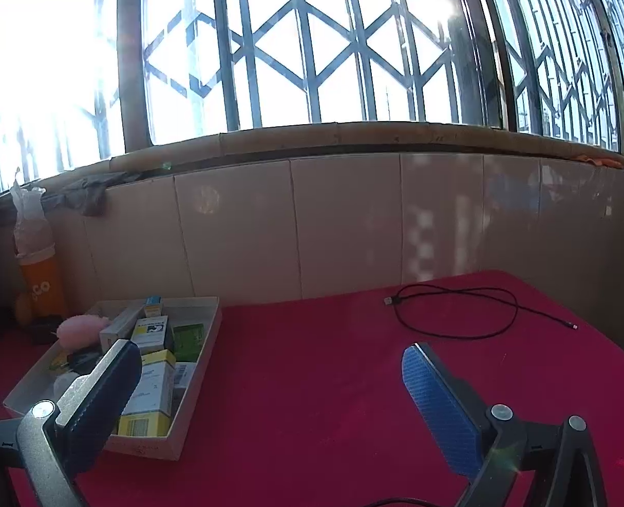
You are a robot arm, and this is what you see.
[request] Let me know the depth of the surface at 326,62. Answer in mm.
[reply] It's 682 mm away.
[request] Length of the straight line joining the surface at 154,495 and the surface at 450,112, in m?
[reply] Roughly 0.986 m.
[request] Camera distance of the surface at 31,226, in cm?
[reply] That's 38.4 cm.
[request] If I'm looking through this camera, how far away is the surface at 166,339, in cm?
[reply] 38.9 cm, roughly.
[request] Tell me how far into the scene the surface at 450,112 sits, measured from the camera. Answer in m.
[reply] 0.759 m.
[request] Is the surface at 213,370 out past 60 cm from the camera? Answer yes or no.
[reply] no
